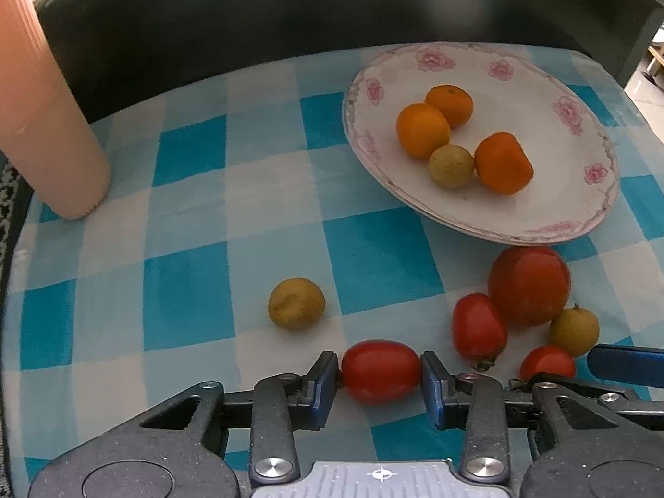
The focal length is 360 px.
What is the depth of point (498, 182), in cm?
19.1
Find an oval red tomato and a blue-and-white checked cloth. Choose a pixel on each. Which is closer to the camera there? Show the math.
Oval red tomato: pixel (381, 370), depth ~ 13.8 cm
Blue-and-white checked cloth: pixel (239, 188), depth ~ 20.7 cm
Depths: 13.8 < 20.7
Answer: oval red tomato
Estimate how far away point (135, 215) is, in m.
0.194
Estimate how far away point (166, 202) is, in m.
0.200
